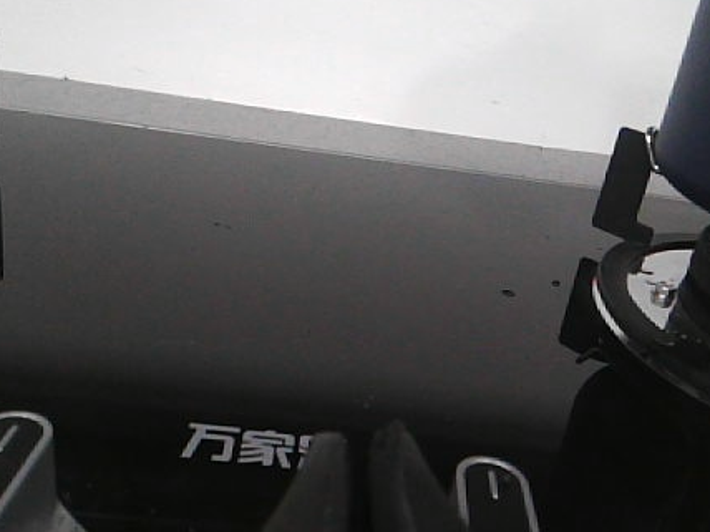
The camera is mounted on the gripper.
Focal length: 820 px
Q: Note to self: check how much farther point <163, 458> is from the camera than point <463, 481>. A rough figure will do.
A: ~2 in
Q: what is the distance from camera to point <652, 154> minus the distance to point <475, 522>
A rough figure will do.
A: ~7 in
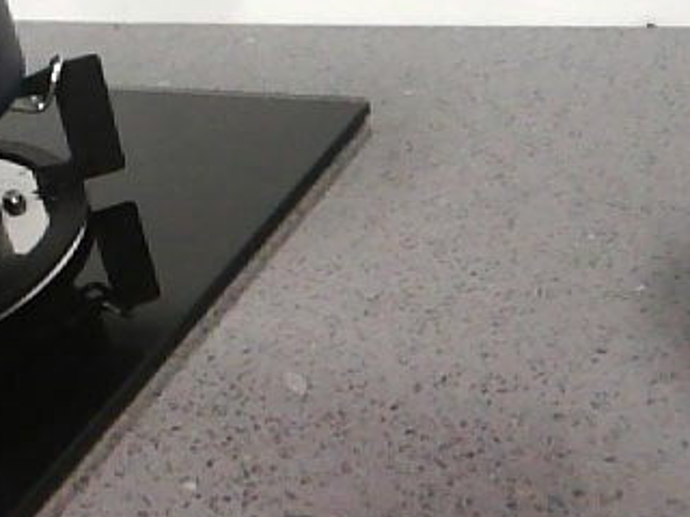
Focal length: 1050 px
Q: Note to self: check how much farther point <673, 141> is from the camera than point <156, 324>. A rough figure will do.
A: ~3 in
